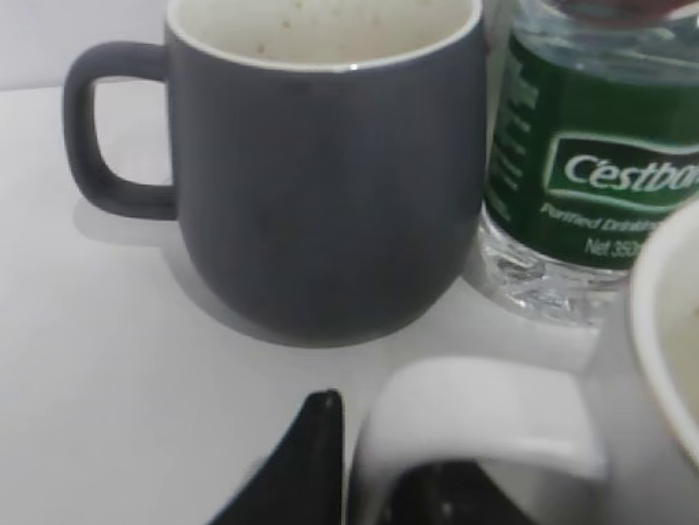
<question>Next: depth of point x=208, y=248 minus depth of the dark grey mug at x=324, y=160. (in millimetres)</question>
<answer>Point x=208, y=248 sits 29 mm further back.</answer>
